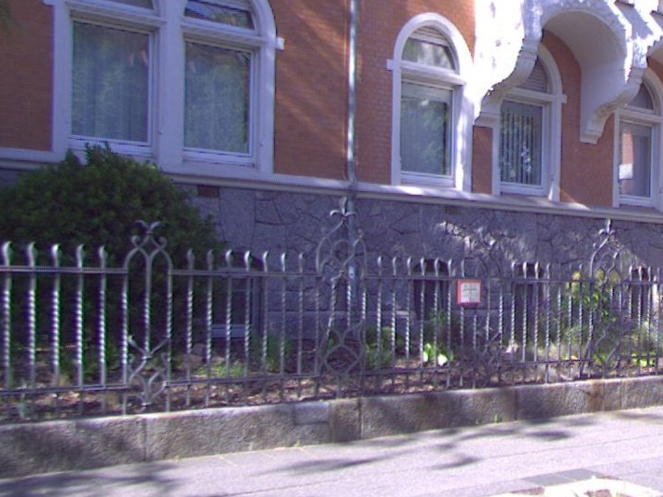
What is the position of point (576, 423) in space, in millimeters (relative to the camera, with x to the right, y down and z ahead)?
(2126, 1474, 7806)

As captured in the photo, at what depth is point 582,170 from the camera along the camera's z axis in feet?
54.0

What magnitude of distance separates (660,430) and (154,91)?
8.16 metres

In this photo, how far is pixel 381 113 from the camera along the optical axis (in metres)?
14.4

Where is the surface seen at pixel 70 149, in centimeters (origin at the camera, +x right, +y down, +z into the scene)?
(-308, -114, 1226)

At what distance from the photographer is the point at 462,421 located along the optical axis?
775 centimetres

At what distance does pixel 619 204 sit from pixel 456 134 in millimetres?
3767

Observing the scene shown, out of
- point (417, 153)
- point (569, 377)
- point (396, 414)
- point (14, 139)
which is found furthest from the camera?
point (417, 153)

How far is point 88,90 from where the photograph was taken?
12.9 m

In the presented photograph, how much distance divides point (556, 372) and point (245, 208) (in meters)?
5.84

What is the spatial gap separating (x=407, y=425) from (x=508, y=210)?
8.66 meters

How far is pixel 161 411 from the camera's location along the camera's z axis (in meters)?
6.58

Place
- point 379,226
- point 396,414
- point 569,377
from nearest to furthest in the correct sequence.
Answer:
1. point 396,414
2. point 569,377
3. point 379,226

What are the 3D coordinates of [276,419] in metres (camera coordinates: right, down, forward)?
(-0.38, 1.21, 6.97)

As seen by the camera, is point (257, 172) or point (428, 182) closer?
point (257, 172)

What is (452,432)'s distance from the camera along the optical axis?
7.38 meters

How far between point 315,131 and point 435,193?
2211mm

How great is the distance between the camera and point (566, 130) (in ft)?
53.5

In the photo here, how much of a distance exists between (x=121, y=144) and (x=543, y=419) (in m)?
7.14

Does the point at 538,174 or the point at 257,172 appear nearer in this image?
the point at 257,172

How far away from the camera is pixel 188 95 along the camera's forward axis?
1362 centimetres

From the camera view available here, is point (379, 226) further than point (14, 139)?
Yes

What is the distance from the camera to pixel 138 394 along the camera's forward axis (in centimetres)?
729
